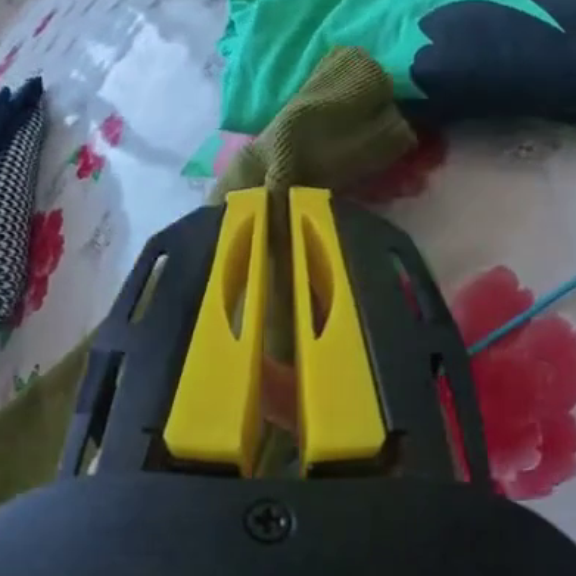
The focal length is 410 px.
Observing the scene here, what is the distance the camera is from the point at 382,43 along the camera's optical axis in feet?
0.66

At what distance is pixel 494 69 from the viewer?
6.76 inches

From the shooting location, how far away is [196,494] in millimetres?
54

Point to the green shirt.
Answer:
[333,114]

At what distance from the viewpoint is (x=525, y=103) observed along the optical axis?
7.05 inches

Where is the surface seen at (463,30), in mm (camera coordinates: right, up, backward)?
(94, 127, -175)

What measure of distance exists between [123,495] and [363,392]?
0.04 meters

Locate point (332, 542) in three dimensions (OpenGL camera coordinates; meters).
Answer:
(0.006, -0.034, -0.050)

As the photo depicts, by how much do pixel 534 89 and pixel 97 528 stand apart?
230mm

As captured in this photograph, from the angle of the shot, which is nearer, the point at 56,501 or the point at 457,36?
the point at 56,501

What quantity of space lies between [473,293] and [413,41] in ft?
0.44

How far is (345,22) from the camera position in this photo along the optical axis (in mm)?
216

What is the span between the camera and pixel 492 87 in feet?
0.58

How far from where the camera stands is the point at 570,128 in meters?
0.19

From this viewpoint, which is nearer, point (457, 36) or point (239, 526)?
point (239, 526)

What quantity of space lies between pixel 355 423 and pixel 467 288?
0.16 m

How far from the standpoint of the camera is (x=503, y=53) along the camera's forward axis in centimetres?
16.7
